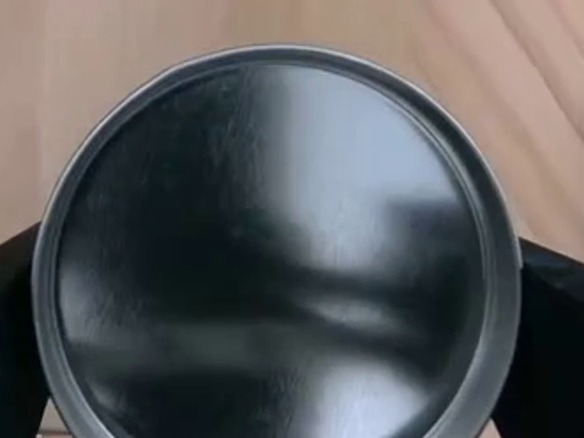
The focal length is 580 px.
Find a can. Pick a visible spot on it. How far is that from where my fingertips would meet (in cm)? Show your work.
Where the fingertips would meet: pixel (264, 233), depth ≈ 10.9 cm
Can: pixel (276, 246), depth ≈ 7.9 cm
Forward = object depth - fingertip depth = 7.9 - 10.9 = -3.0 cm
Right of the fingertips ≈ -0.1 cm
Down from the fingertips ≈ -0.3 cm
Distance = √(forward² + right² + down²) = √((-3.0)² + (-0.1)² + (-0.3)²) = 3.0 cm
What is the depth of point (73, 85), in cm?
18.3
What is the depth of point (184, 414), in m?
0.07
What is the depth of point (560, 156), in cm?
31.4
